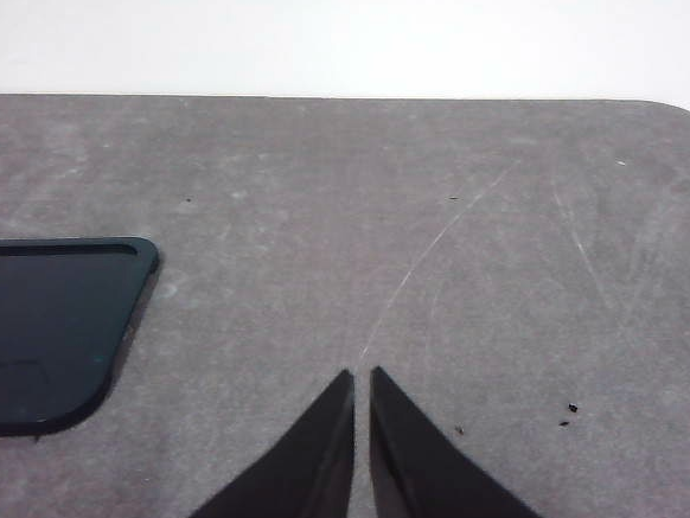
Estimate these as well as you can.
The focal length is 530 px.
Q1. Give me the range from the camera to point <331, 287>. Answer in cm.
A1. 35.3

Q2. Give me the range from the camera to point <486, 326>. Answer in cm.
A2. 32.3

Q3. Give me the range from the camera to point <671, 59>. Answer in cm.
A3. 68.4

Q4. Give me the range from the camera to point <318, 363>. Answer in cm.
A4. 29.4

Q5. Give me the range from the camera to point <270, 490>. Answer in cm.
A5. 7.5

